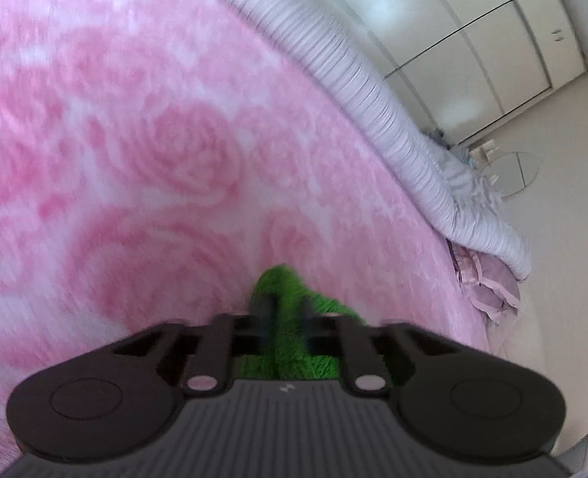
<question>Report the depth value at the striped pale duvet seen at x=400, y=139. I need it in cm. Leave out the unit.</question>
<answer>62.2</answer>
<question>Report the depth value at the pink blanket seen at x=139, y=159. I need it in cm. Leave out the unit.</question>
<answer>14.9</answer>
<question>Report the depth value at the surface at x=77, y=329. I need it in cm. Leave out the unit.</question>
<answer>8.6</answer>
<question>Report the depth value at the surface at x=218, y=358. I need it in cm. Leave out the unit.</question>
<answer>7.1</answer>
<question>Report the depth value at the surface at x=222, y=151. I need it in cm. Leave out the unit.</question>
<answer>21.9</answer>
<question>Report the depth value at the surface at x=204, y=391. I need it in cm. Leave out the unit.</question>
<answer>5.7</answer>
